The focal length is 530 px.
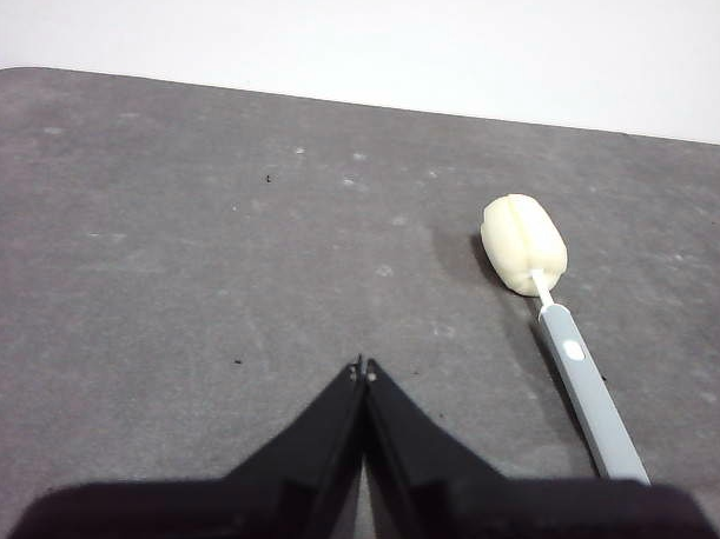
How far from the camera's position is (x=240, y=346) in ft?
0.99

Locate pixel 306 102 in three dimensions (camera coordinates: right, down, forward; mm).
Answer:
(-68, -216, 692)

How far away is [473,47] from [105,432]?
617 mm

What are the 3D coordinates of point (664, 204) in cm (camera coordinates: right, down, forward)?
(32.5, -7.0, 57.4)

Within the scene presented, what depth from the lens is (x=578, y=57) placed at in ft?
2.28

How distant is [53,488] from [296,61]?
572 mm

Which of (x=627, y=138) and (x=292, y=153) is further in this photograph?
(x=627, y=138)

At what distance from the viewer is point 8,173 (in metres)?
0.43

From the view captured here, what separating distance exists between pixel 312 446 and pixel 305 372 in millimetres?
206

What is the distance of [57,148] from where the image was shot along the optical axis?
18.77 inches

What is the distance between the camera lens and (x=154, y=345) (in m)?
0.29

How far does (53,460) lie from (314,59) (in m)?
0.56

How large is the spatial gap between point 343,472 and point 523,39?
27.47 inches

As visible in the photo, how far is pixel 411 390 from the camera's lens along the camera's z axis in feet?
0.96

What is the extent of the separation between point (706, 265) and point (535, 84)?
1.145 ft

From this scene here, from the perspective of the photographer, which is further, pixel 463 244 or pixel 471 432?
pixel 463 244

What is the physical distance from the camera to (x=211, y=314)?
1.052 ft

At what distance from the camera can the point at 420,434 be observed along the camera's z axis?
92 mm

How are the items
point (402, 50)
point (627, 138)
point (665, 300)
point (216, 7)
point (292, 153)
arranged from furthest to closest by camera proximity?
point (627, 138) → point (402, 50) → point (216, 7) → point (292, 153) → point (665, 300)

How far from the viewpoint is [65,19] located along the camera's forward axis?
0.62m

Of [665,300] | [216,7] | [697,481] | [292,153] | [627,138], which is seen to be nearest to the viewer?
[697,481]

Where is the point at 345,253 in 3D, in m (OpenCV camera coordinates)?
(-0.011, -0.012, 0.401)

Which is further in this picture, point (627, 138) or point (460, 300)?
point (627, 138)
